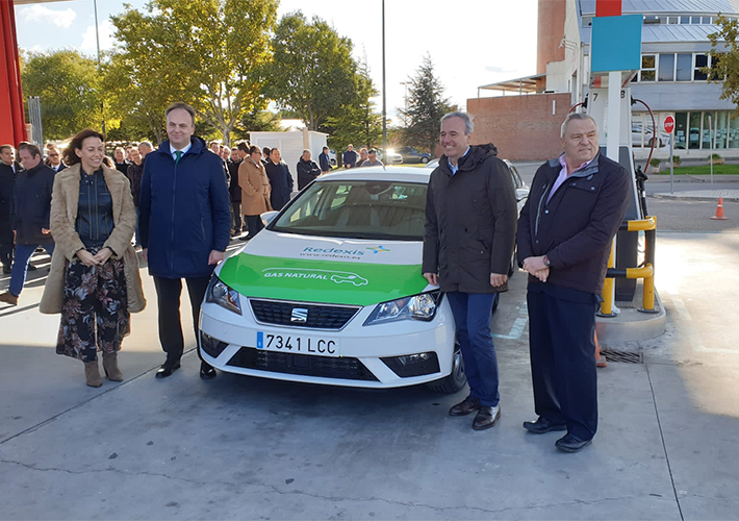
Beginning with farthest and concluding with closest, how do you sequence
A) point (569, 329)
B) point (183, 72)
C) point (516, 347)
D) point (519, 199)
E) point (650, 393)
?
point (183, 72) → point (519, 199) → point (516, 347) → point (650, 393) → point (569, 329)

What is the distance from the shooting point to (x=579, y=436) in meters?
3.81

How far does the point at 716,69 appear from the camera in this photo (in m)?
27.0

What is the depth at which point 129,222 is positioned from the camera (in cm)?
488

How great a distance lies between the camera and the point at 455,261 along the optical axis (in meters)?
4.07

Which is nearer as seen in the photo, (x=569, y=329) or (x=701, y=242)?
(x=569, y=329)

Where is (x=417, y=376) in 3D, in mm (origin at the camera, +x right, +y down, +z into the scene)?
(293, 702, 4164)

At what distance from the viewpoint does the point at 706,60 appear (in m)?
46.2

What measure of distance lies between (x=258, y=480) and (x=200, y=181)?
2.26 meters

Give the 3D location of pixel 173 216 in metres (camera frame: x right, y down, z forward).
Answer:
(-1.38, -0.31, 4.84)

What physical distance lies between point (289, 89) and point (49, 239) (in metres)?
41.2

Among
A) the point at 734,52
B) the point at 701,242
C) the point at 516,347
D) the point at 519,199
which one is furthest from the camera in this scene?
the point at 734,52

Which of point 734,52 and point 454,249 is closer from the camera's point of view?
point 454,249

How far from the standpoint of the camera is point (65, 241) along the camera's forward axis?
4645 mm

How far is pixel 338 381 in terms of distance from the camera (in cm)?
410

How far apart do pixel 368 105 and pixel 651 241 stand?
4664 cm

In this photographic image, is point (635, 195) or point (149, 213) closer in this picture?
point (149, 213)

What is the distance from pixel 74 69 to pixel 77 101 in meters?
2.72

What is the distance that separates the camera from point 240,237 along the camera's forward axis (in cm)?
1368

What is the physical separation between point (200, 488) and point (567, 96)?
178ft

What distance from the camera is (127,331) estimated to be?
5.02m

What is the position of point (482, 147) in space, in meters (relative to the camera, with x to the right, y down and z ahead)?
(0.66, -0.66, 4.05)

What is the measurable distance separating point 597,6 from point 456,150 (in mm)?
3379
